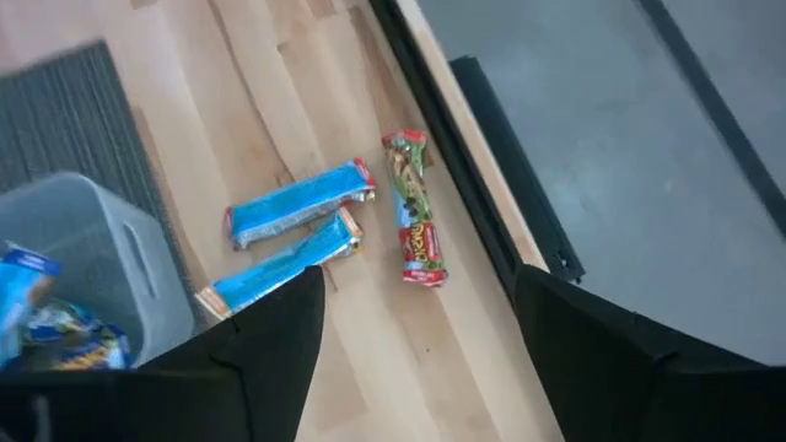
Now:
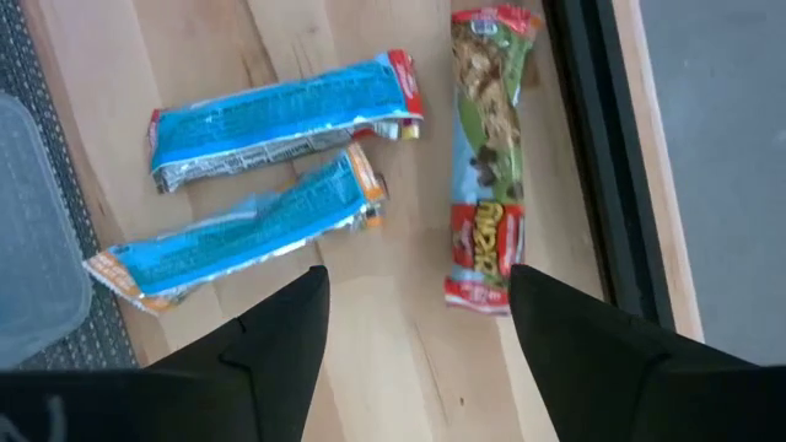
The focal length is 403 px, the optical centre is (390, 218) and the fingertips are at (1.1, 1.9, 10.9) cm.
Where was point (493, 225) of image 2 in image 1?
[420, 234]
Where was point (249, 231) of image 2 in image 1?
[291, 259]
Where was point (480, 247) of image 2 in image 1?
[416, 247]
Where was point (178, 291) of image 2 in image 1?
[249, 303]
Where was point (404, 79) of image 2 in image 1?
[363, 171]
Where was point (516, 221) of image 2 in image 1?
[431, 230]
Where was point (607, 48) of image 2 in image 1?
[459, 141]
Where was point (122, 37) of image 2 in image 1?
[206, 171]
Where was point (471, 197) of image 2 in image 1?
[407, 224]
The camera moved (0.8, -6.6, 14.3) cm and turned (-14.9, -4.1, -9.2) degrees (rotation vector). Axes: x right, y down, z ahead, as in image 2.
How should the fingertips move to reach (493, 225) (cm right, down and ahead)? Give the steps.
In image 1: (420, 234)
Lens distortion: small
Corrected for the turn = (420, 234) rotated by (14.9, 4.1, 9.2) degrees = (456, 135)
Disparity in y = 135 - 225 = -90 px
Pixels from centre = 135 - 218 = -83 px
Depth = (focal length * move down - pixels from centre * move ahead) / disparity = (403 * (-6.6) - (-83) * 14.3) / (-90) = (-2659.8 - (-1186.9)) / (-90) = -1472.9 / (-90) = 16.4 cm
Right of the camera = (x - centre x) * depth / focal length = (493 - 390) * 16.4 / 403 = 4.2 cm
Down from the camera = (y - centre y) * depth / focal length = (225 - 218) * 16.4 / 403 = 0.3 cm
From the fingertips = (right, down, depth) - fingertips = (4.2, 0.3, 16.4) - (1.1, 1.9, 10.9) = (3.1, -1.6, 5.5) cm
Between the fingers? no
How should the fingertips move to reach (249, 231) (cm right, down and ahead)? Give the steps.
In image 1: (291, 259)
Lens distortion: small
Corrected for the turn = (291, 259) rotated by (14.9, 4.1, 9.2) degrees = (323, 140)
Disparity in y = 140 - 231 = -91 px
Pixels from centre = 140 - 218 = -78 px
Depth = (focal length * move down - pixels from centre * move ahead) / disparity = (403 * (-6.6) - (-78) * 14.3) / (-91) = (-2659.8 - (-1115.4)) / (-91) = -1544.4 / (-91) = 17.0 cm
Right of the camera = (x - centre x) * depth / focal length = (249 - 390) * 17.0 / 403 = -5.9 cm
Down from the camera = (y - centre y) * depth / focal length = (231 - 218) * 17.0 / 403 = 0.5 cm
From the fingertips = (right, down, depth) - fingertips = (-5.9, 0.5, 17.0) - (1.1, 1.9, 10.9) = (-7.0, -1.4, 6.1) cm
Between the fingers? no
